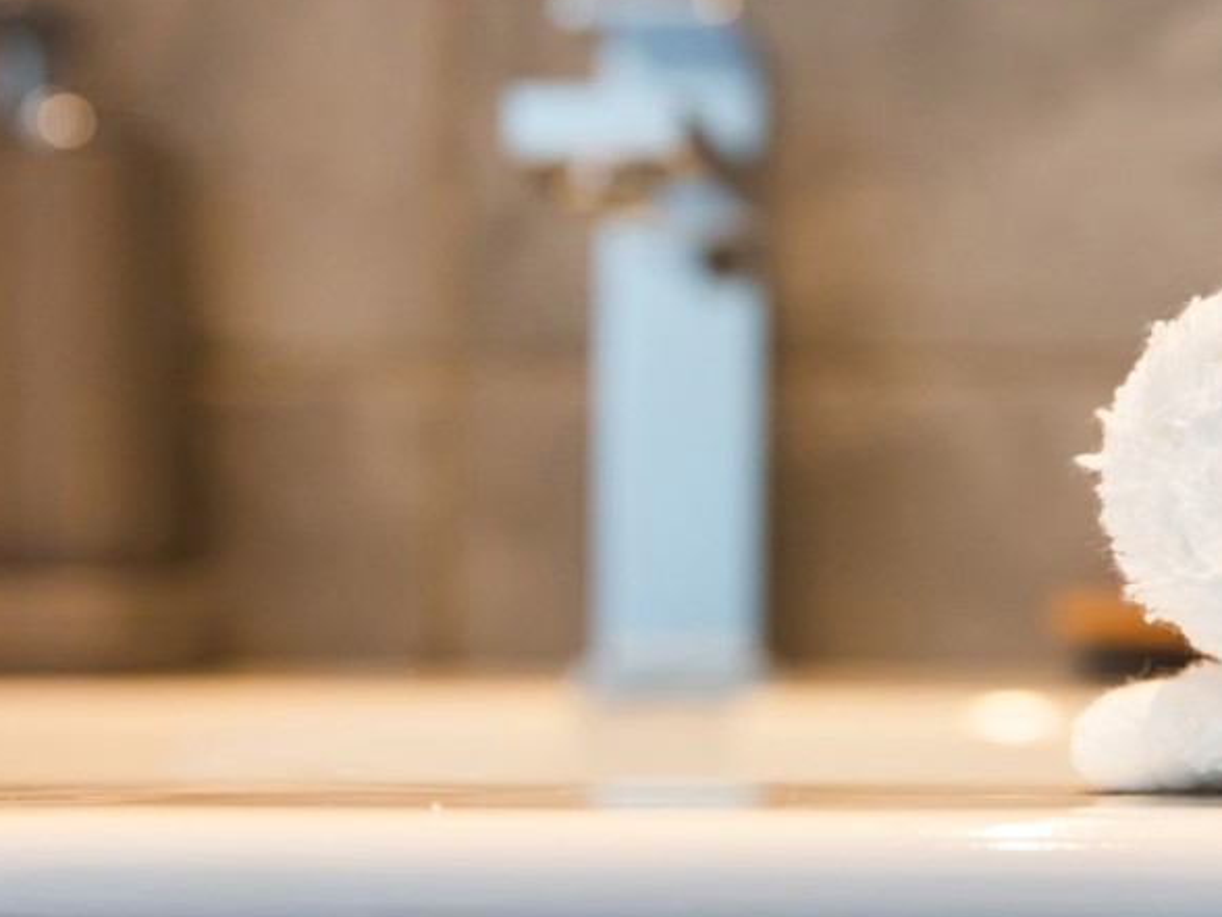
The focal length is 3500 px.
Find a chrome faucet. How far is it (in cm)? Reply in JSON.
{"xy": [663, 323], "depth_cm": 93.3}
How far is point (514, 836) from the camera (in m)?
0.551
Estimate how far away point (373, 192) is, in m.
0.977
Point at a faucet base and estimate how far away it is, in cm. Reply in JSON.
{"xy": [670, 668], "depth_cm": 92.3}
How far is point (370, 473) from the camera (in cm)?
97.8
